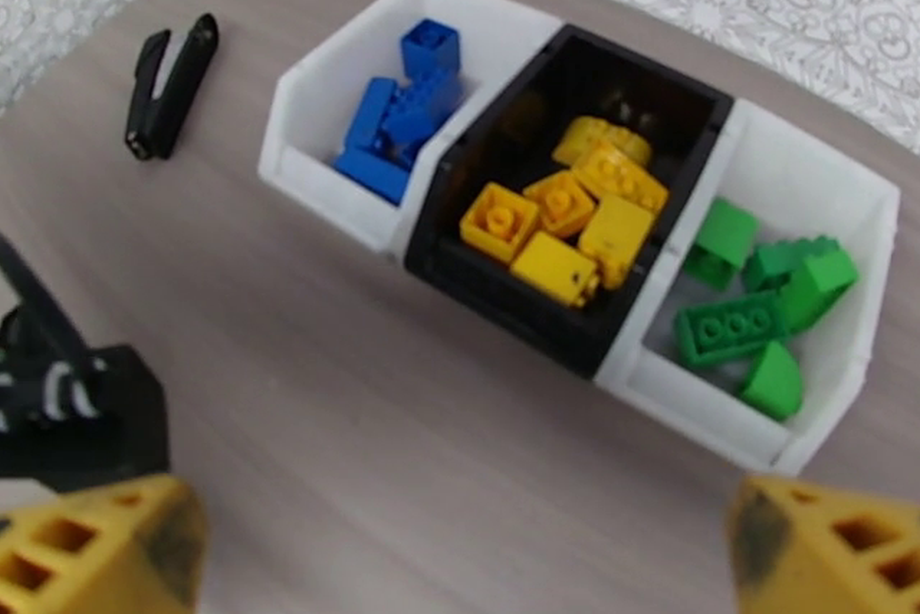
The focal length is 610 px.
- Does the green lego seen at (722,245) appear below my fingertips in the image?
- No.
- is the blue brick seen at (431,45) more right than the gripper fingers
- No.
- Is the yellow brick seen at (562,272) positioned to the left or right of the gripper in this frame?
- Right, I think.
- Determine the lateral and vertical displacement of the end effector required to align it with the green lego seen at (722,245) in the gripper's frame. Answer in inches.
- You'd move 5.6 in to the right and 2.9 in down.
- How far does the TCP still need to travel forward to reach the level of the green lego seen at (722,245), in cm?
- Roughly 22.5 cm.
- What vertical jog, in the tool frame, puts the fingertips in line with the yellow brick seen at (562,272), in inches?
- Move the gripper 3.4 in down.
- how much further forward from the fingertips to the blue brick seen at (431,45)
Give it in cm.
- It's 37.6 cm.
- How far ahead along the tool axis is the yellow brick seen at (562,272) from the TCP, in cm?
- Approx. 21.6 cm.
